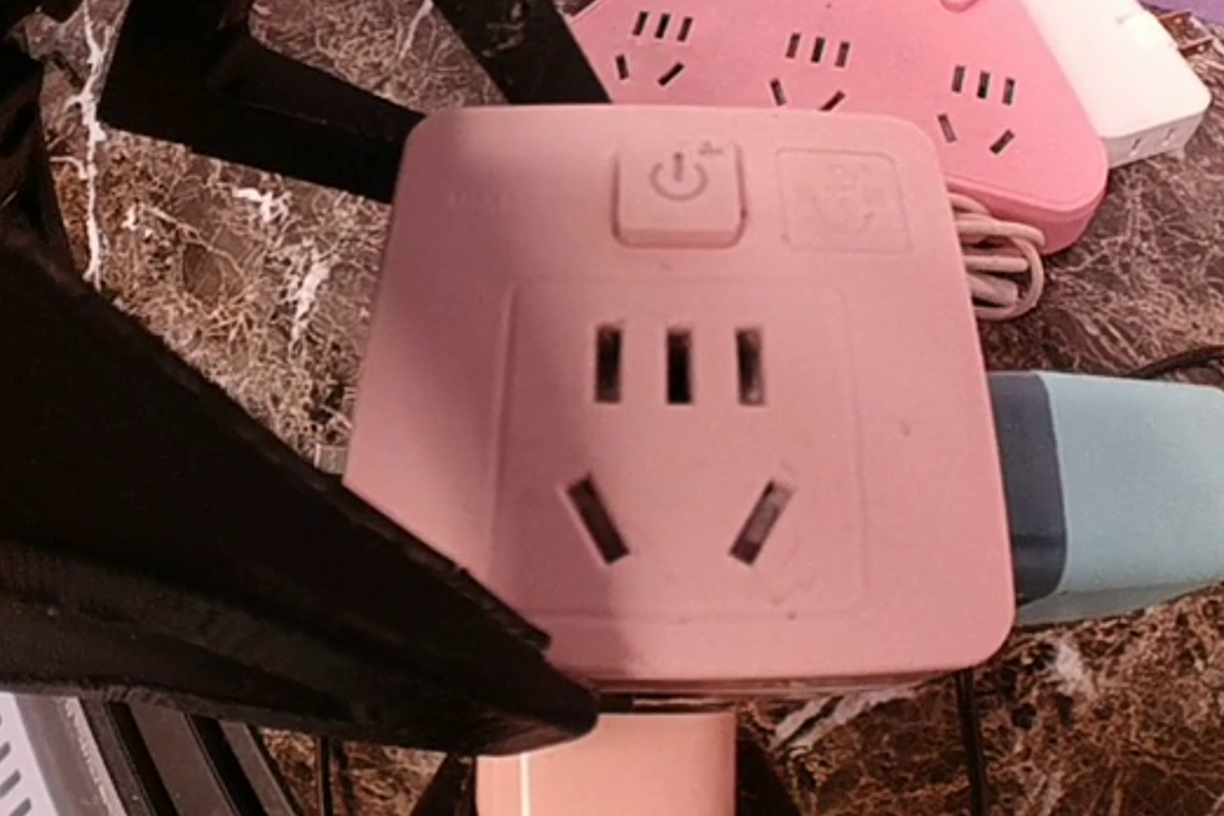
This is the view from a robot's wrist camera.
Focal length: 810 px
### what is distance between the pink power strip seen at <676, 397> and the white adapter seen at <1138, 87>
Measured point to point, the pink power strip seen at <676, 397> and the white adapter seen at <1138, 87> are 19.4 centimeters apart.

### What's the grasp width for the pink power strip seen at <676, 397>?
The width across the pink power strip seen at <676, 397> works out to 5.7 centimeters.

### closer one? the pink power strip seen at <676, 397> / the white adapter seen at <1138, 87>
Measured from the camera, the closer of the pink power strip seen at <676, 397> and the white adapter seen at <1138, 87> is the pink power strip.

